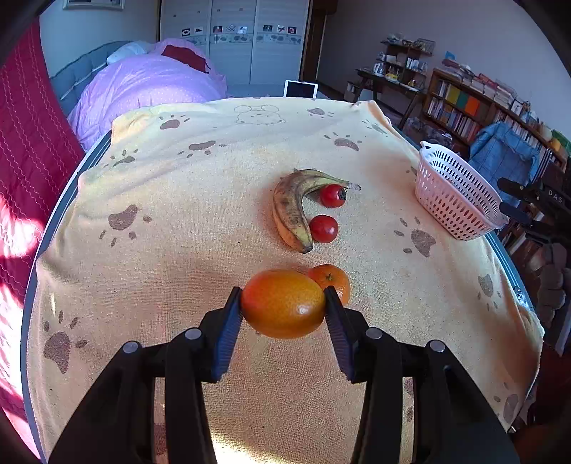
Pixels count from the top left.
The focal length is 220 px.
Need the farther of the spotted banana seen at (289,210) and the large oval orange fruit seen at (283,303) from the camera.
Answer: The spotted banana.
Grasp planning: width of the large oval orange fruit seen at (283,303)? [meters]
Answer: 0.042 meters.
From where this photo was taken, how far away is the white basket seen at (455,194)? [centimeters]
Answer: 20.7 centimeters.
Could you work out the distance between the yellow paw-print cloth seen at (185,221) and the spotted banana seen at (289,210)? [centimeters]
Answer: 11.0 centimeters.
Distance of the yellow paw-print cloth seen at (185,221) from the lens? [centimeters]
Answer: 21.6 centimeters.
